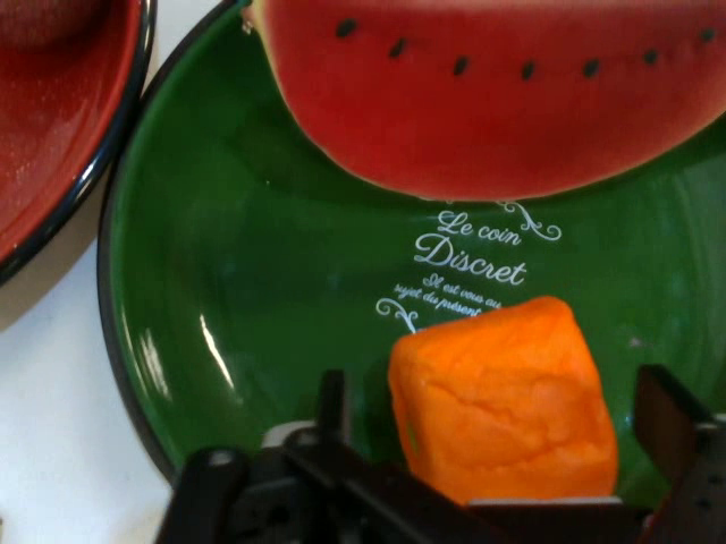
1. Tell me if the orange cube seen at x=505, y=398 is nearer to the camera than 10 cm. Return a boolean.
False
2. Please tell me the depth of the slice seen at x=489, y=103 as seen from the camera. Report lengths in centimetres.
19.9 cm
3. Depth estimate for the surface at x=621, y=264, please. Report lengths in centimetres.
23.9 cm
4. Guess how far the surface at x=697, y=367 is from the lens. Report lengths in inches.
9.0 in
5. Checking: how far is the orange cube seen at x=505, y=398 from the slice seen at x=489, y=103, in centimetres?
8.5 cm
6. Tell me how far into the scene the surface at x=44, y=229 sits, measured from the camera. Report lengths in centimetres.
19.9 cm
